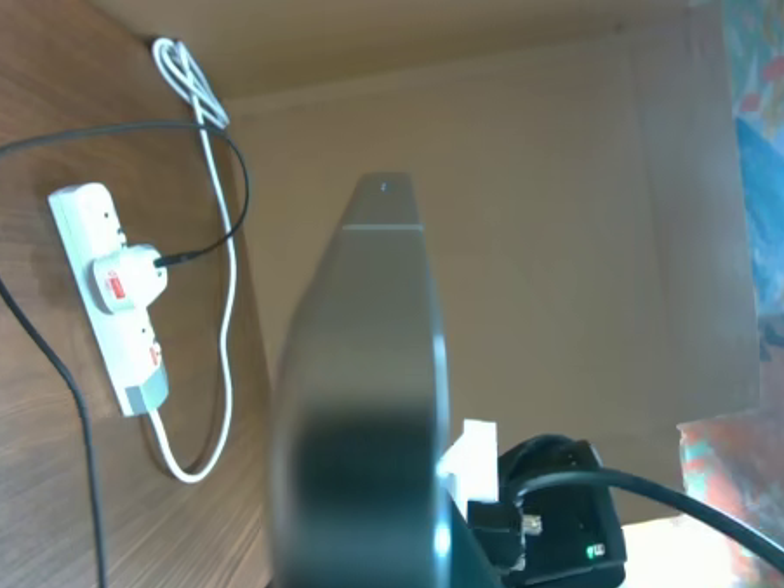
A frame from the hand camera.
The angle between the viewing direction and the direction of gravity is 85°.
